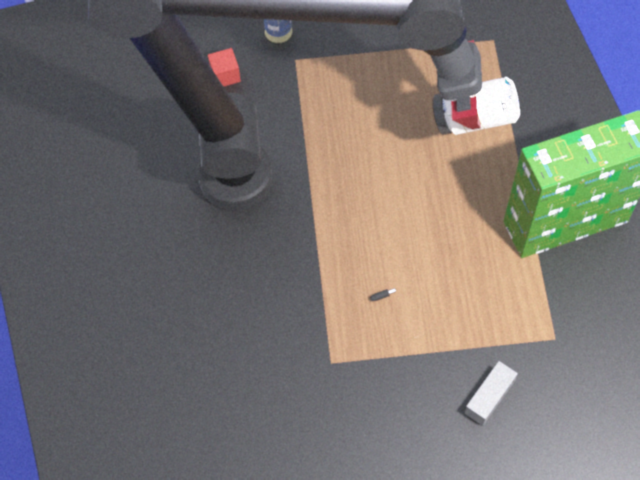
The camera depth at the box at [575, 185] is 1.56 m.
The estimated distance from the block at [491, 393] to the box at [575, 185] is 0.29 m.
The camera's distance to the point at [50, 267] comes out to 1.73 m.
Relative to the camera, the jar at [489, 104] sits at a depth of 1.64 m.
